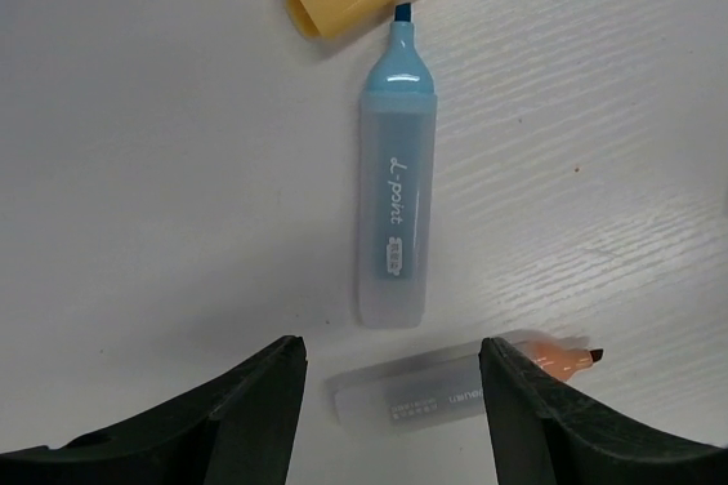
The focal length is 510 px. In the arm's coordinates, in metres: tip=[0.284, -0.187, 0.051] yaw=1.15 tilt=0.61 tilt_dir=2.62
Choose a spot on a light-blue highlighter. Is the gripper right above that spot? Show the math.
Light-blue highlighter: at (400, 93)
Going straight down, the gripper lands at: (387, 307)
Gap right in the picture ≈ 0.005 m
Gap up in the picture ≈ 0.072 m
Picture right, in the arm's axes = (cos(yaw), sin(yaw)) = (cos(1.15), sin(1.15)) = (0.408, 0.913)
Picture up, in the arm's axes = (-sin(yaw), cos(yaw)) = (-0.913, 0.408)
Move = gap right × picture right + gap up × picture up = 0.005 × (0.408, 0.913) + 0.072 × (-0.913, 0.408) = (-0.064, 0.034) m
Goal = tip + move = (0.284, -0.187) + (-0.064, 0.034) = (0.220, -0.153) m
Distance to move = √((-0.064)² + 0.034²) = 0.072 m
Lined up (within 0.02 m)? 0.072 ≥ 0.02, so no
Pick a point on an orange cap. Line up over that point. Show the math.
Orange cap: at (325, 3)
Going straight down, the gripper lands at: (387, 307)
Gap right in the picture ≈ -0.016 m
Gap up in the picture ≈ 0.096 m
Picture right, in the arm's axes = (cos(yaw), sin(yaw)) = (cos(1.15), sin(1.15)) = (0.408, 0.913)
Picture up, in the arm's axes = (-sin(yaw), cos(yaw)) = (-0.913, 0.408)
Move = gap right × picture right + gap up × picture up = -0.016 × (0.408, 0.913) + 0.096 × (-0.913, 0.408) = (-0.094, 0.025) m
Goal = tip + move = (0.284, -0.187) + (-0.094, 0.025) = (0.190, -0.162) m
Distance to move = √((-0.094)² + 0.025²) = 0.097 m
Already lined up (within 0.02 m)? 0.097 ≥ 0.02, so no
